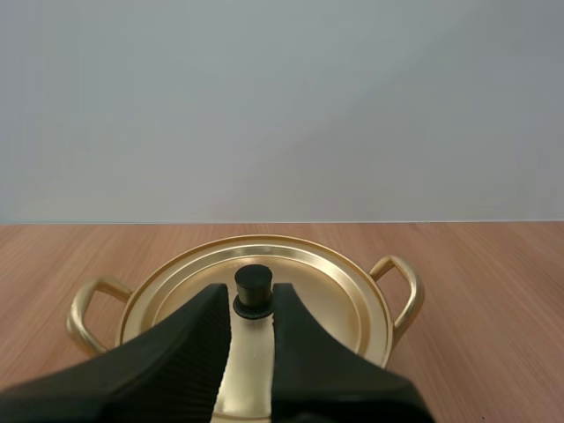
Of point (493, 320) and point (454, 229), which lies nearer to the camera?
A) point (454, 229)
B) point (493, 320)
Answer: B
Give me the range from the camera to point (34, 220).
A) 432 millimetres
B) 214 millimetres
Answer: A
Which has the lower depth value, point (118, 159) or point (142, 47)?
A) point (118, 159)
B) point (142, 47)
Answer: B
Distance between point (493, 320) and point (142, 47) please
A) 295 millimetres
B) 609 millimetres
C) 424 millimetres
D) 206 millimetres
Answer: C
